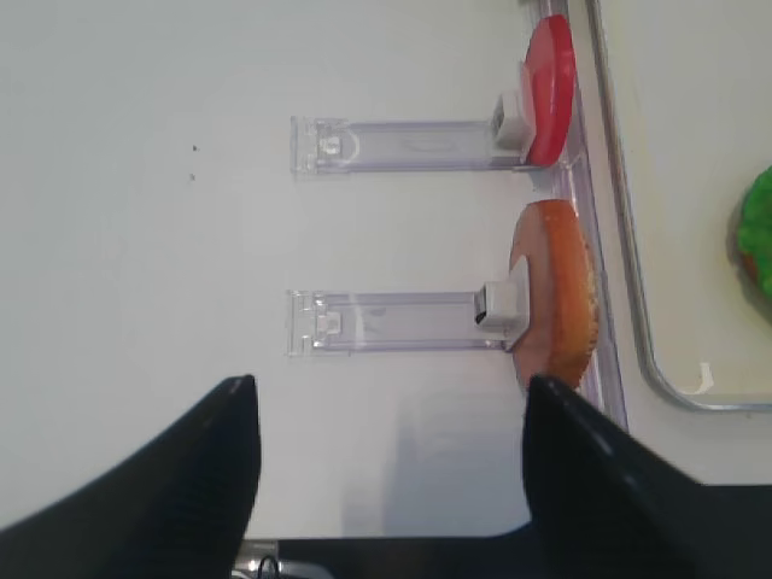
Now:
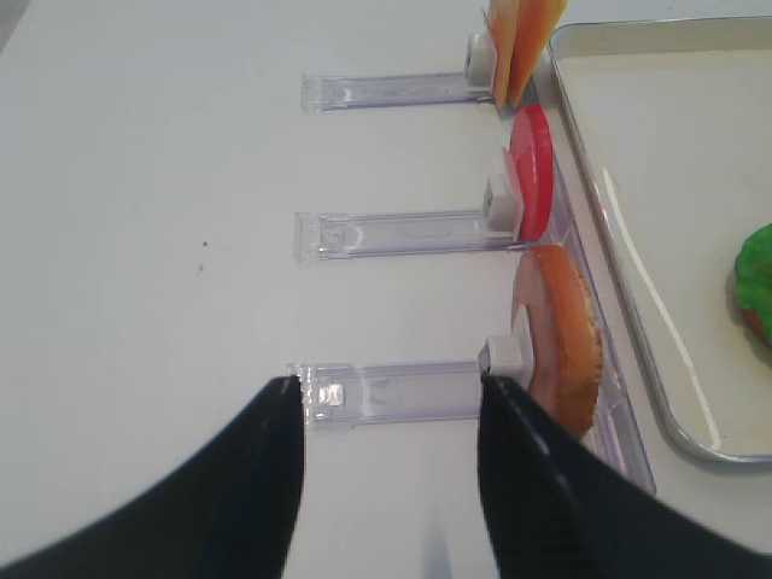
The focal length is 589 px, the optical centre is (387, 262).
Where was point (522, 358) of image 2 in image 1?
[519, 308]
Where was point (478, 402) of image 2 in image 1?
[470, 334]
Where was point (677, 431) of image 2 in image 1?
[656, 376]
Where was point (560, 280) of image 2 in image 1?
[566, 251]
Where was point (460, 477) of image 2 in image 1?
[448, 405]
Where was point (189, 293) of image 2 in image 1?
[181, 206]
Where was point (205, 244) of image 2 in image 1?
[195, 148]
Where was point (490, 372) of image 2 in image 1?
[485, 318]
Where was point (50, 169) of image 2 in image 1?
[15, 48]
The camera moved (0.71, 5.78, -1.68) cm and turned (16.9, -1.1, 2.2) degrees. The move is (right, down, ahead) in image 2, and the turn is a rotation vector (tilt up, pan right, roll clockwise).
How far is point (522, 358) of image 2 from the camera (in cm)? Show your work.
In image 1: (519, 308)
Lens distortion: small
Without the rotation = (519, 308) rotated by (-16.9, 1.1, -2.2) degrees = (546, 487)
Disparity in y = 487 - 358 = 129 px
Pixels from centre = 487 - 262 = 225 px
Depth = (focal length * move down - pixels from centre * move ahead) / disparity = (589 * 5.78 - 225 * (-1.68)) / 129 = (3404.42 - (-378)) / 129 = 3782.42 / 129 = 29.3 cm
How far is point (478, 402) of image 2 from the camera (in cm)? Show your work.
In image 1: (470, 334)
Lens distortion: small
Without the rotation = (470, 334) rotated by (-16.9, 1.1, -2.2) degrees = (496, 519)
Disparity in y = 519 - 402 = 117 px
Pixels from centre = 519 - 262 = 257 px
Depth = (focal length * move down - pixels from centre * move ahead) / disparity = (589 * 5.78 - 257 * (-1.68)) / 117 = (3404.42 - (-431.76)) / 117 = 3836.18 / 117 = 32.8 cm
